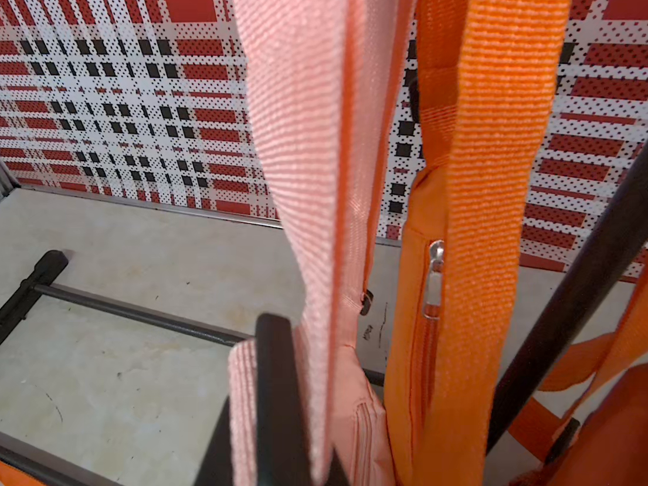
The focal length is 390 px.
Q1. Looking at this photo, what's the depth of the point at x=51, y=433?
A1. Around 428 mm.

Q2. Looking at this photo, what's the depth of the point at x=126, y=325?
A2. Around 521 mm.

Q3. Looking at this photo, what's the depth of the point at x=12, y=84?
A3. Around 583 mm.

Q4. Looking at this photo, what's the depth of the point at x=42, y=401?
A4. Around 450 mm.

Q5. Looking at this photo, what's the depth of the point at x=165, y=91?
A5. Around 555 mm.

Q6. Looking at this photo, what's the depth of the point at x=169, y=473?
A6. Around 411 mm.

